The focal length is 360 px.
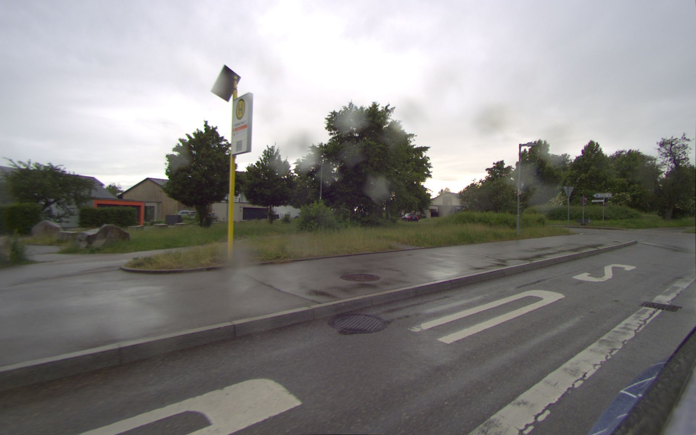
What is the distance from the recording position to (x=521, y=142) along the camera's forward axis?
17.6 m

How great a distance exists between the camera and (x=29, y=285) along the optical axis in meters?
5.81

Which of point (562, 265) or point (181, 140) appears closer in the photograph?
point (562, 265)

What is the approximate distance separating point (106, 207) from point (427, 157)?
27.2 m

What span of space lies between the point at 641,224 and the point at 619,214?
434 centimetres

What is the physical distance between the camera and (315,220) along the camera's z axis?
1564 cm

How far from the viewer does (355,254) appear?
9993 millimetres

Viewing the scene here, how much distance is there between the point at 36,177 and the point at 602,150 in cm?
5643

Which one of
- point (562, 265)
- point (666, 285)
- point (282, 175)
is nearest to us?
point (666, 285)

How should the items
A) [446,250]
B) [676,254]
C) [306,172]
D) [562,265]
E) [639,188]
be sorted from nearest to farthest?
[562,265], [446,250], [676,254], [306,172], [639,188]

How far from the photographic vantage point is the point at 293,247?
10339mm

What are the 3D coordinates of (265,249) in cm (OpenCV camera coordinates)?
(-189, 84, 870)

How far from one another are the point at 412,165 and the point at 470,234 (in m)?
15.5

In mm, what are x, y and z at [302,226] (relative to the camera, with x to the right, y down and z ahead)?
(-1788, 534, 15775)

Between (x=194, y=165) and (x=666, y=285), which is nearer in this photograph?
(x=666, y=285)

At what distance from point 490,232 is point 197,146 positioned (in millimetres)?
17672

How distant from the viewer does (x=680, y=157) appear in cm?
3627

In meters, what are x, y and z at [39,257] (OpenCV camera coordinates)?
(-8.55, 1.20, 10.12)

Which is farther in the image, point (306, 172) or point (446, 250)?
point (306, 172)

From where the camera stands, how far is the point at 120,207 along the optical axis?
1179 inches

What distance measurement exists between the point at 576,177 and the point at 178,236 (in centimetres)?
4528

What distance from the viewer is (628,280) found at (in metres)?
8.07

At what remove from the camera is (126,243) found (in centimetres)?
1225
